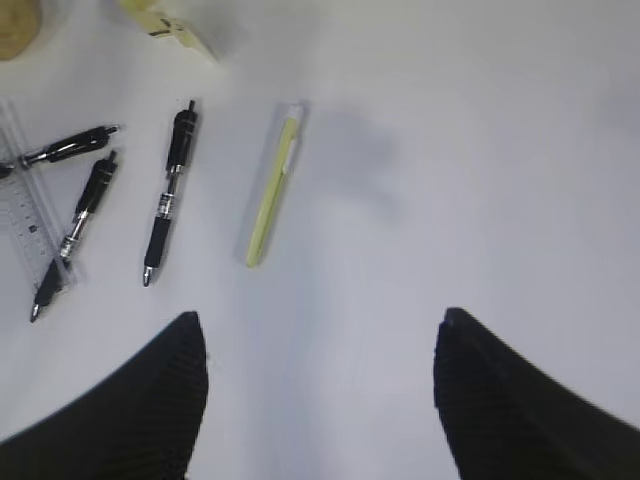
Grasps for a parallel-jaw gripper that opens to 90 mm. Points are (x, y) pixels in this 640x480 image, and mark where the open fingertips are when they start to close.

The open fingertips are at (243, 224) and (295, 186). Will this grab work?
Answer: No

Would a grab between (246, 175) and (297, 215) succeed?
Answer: Yes

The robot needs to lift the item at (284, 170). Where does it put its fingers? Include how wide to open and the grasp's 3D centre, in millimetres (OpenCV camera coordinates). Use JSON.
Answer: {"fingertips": [[255, 181], [295, 192]], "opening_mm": 32, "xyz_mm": [-35, -26, 375]}

